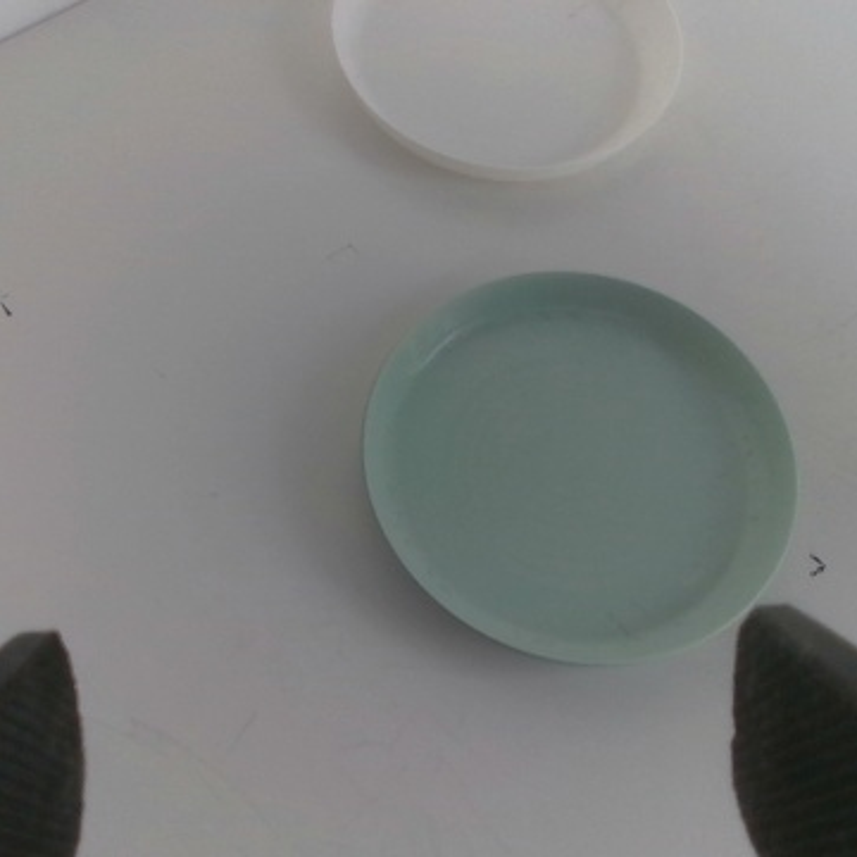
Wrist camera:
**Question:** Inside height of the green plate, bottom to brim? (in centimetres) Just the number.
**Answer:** 2.4

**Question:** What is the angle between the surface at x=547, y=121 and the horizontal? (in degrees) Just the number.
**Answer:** 2

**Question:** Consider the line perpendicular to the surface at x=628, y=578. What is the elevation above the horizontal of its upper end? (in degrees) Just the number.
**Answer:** 79

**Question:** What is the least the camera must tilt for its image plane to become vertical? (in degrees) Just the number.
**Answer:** 60

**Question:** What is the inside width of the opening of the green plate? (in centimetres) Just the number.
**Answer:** 17.6

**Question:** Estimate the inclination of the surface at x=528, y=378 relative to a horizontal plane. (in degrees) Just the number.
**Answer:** 13

